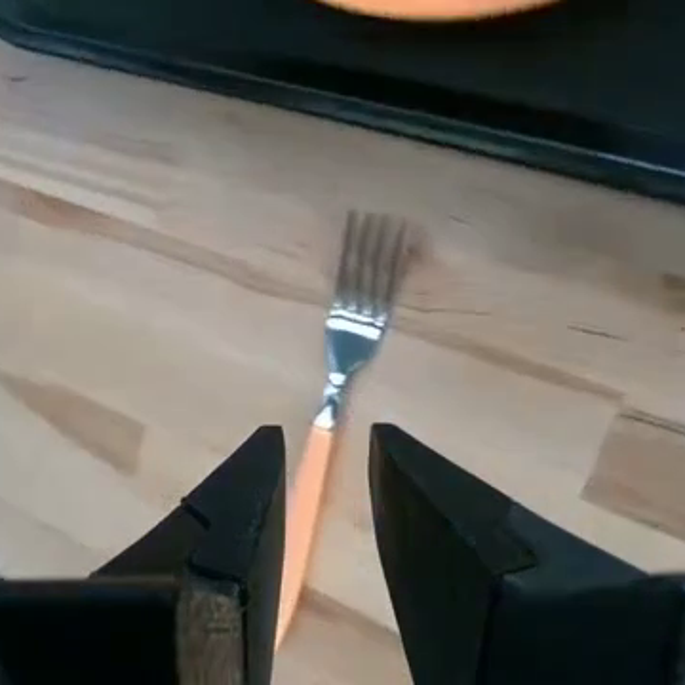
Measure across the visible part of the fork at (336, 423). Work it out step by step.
Actual size ≈ 17.4 cm
Endpoints: (300, 594), (382, 215)
Size in pixels = √((382 − 300)² + (594 − 215)²) = 388 px
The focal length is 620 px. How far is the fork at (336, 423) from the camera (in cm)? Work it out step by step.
Depth = focal length × actual size / size in pixels = 620 × 17.4 / 388 = 27.8 cm
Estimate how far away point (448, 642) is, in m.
0.07
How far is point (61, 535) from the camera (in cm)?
34.3
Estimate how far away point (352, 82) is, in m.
0.24
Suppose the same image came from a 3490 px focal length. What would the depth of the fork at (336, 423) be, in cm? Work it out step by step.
Depth = focal length × actual size / size in pixels = 3490 × 17.4 / 388 = 156.5 cm
